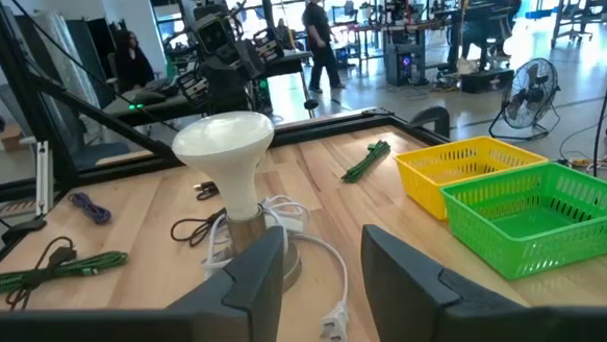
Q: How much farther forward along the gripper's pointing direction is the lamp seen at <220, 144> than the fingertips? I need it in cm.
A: About 17.4 cm.
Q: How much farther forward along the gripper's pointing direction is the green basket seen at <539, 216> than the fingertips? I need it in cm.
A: About 25.5 cm.
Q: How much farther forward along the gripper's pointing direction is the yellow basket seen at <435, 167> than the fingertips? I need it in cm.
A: About 37.5 cm.
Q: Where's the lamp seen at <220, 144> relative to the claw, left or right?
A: Left.
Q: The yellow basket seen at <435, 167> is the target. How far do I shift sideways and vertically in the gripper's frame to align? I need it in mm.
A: Right by 198 mm, down by 99 mm.
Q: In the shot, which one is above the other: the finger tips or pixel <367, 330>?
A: The finger tips.
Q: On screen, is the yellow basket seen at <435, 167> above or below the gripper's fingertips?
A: Above.
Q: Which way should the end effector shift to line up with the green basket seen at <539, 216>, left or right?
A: Right.
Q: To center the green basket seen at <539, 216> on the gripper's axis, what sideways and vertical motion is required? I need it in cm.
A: Right by 27.7 cm, down by 11.9 cm.
